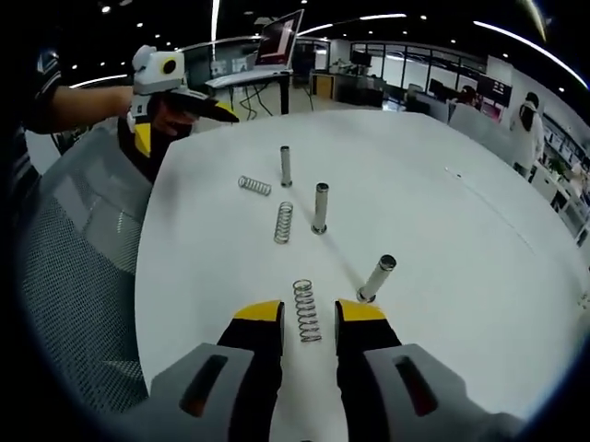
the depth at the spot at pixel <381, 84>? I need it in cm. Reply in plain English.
382.4 centimeters.
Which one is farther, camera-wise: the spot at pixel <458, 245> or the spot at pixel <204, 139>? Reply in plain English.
The spot at pixel <204, 139>.
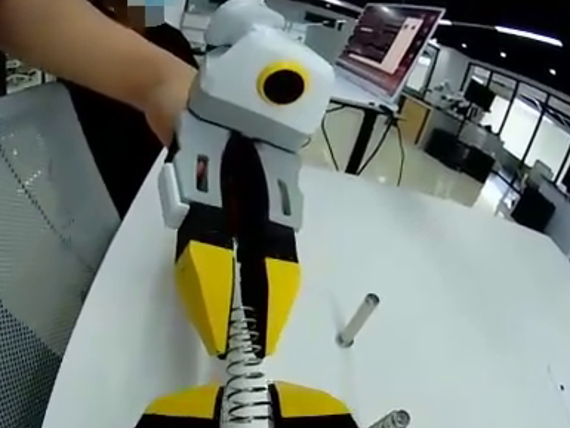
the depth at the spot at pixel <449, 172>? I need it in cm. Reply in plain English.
407.5 centimeters.
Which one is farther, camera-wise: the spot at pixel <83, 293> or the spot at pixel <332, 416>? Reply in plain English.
The spot at pixel <83, 293>.
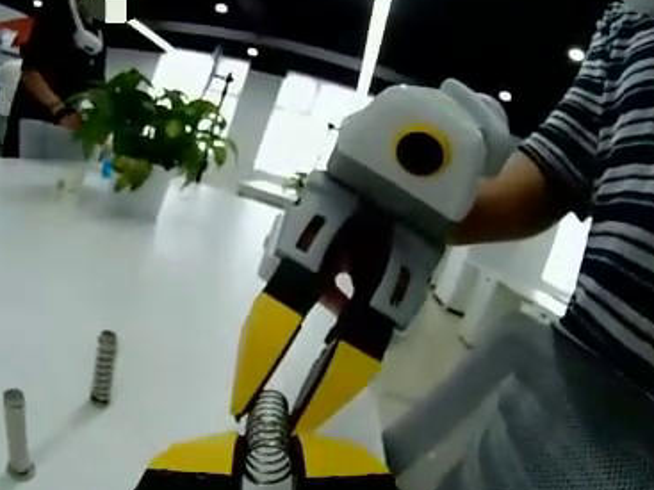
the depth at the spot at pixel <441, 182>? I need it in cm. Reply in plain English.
17.7 centimeters.
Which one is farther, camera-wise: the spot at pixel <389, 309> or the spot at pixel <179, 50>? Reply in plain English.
The spot at pixel <179, 50>.
